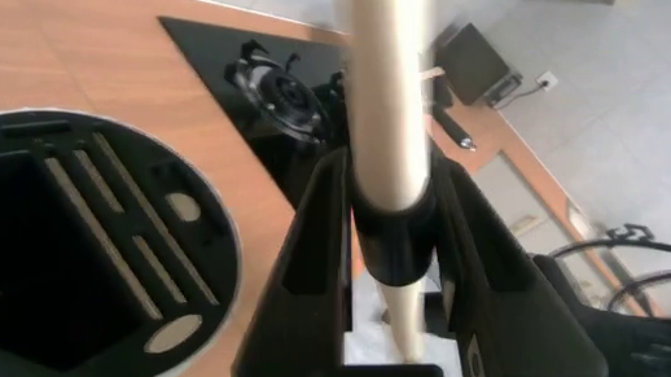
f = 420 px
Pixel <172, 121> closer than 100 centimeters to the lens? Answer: Yes.
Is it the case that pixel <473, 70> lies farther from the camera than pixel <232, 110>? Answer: Yes.
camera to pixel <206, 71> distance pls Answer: 61.5 centimeters.
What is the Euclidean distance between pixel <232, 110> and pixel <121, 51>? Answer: 15.2 centimeters.
